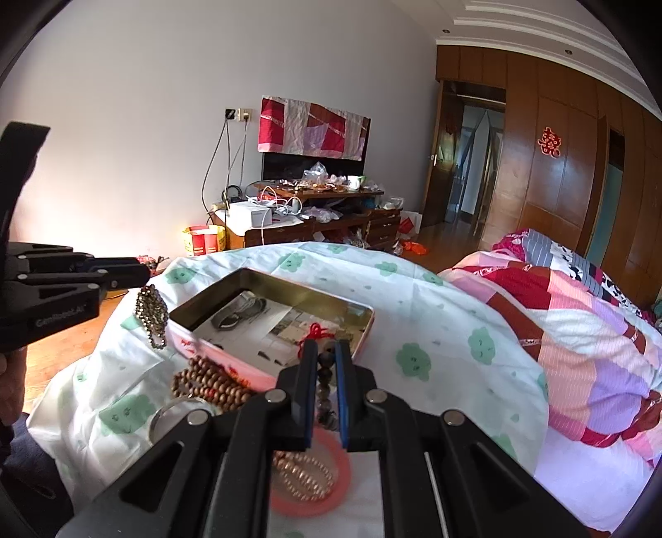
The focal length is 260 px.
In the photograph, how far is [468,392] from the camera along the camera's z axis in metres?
0.232

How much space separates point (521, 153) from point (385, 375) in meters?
3.017

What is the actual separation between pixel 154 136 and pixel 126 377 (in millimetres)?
1399

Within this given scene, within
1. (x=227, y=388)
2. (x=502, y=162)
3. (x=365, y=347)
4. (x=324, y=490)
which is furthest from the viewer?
(x=502, y=162)

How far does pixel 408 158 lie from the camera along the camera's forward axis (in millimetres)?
2435

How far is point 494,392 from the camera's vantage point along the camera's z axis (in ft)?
0.743

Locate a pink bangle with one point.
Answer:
[327, 492]

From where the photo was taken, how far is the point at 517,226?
2.160 m

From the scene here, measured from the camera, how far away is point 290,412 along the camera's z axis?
0.074 metres

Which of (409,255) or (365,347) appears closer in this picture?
(365,347)

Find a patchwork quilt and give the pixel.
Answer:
(579,331)

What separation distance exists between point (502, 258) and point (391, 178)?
186.0cm

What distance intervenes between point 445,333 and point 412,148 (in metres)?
2.719

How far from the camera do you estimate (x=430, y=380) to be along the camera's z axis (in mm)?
253

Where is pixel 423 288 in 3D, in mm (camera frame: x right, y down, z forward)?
(176, 12, 424)

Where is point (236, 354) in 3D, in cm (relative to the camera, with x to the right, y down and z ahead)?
(-9.6, 8.1, 26.2)

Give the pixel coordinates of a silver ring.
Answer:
(166, 413)

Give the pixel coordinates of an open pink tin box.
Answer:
[365, 331]

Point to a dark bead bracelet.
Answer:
[325,380]

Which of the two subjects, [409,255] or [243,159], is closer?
[243,159]

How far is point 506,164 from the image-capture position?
206.6 centimetres

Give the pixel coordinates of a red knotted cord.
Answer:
(316, 331)

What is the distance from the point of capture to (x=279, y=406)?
0.240 ft
